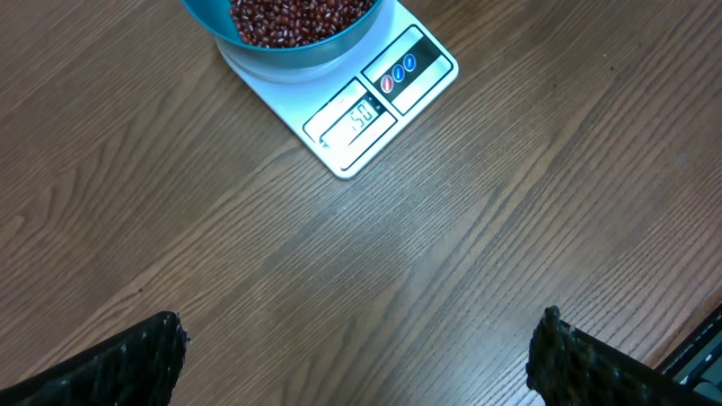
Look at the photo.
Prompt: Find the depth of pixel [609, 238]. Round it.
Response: 0.33 metres

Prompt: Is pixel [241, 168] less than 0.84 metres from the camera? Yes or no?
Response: yes

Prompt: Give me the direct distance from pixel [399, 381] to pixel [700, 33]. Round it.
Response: 0.43 metres

